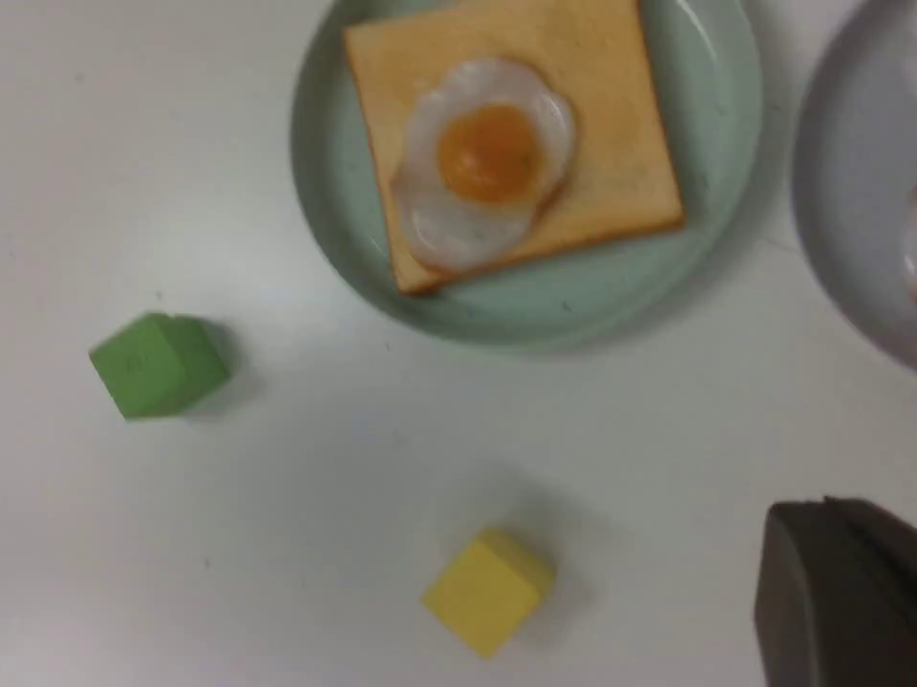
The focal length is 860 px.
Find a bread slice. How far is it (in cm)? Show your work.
Position in the image: (576, 36)
Edges: (374, 161), (656, 101)
Span in pixels = sqrt((656 - 374)^2 + (161 - 101)^2) = 288 px
Physical span ≈ 11.3 cm
Distance from the camera = focal length * physical span / span in pixels = 860 * 11.3 / 288 = 33.7 cm
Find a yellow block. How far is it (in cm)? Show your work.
Position in the image: (486, 593)
Edges: (452, 630), (528, 550)
Span in pixels = sqrt((528 - 452)^2 + (630 - 550)^2) = 110 px
Physical span ≈ 4.3 cm
Distance from the camera = focal length * physical span / span in pixels = 860 * 4.3 / 110 = 33.6 cm
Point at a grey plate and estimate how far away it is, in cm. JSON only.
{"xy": [873, 146], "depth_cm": 32.8}
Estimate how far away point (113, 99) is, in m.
0.405
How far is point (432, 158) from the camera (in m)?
0.344
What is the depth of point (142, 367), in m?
0.360
